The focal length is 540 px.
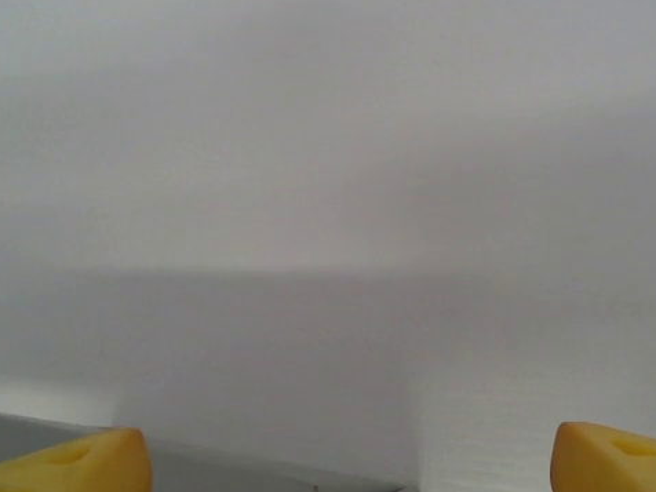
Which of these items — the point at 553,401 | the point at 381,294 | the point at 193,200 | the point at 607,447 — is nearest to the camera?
the point at 607,447

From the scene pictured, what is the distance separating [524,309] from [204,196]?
0.167m

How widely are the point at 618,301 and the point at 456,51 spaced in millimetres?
142

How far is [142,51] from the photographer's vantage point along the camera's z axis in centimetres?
33.8

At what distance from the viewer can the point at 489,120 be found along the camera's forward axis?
0.248 m

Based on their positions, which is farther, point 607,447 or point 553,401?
point 553,401

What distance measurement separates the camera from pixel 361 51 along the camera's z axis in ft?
0.934

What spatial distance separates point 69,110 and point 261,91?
132 millimetres

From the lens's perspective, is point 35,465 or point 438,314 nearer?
point 35,465

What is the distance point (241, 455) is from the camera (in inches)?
9.04

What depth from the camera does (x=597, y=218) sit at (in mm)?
217

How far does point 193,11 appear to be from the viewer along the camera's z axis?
1.102 feet

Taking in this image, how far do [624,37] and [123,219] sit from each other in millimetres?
265

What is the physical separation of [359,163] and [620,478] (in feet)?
0.672

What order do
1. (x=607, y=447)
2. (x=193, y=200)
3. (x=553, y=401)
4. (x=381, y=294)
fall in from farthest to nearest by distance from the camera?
(x=193, y=200) > (x=381, y=294) > (x=553, y=401) > (x=607, y=447)

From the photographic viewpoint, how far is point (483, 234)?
230 millimetres

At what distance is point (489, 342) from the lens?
0.214 meters

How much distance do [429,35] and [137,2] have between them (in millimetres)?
202

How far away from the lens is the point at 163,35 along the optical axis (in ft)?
1.107

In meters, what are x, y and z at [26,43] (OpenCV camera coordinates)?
(-0.209, -0.140, 0.377)

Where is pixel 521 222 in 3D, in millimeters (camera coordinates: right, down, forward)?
(83, -10, 227)

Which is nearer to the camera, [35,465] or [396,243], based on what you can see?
[35,465]

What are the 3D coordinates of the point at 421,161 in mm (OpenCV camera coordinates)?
(44, -39, 251)
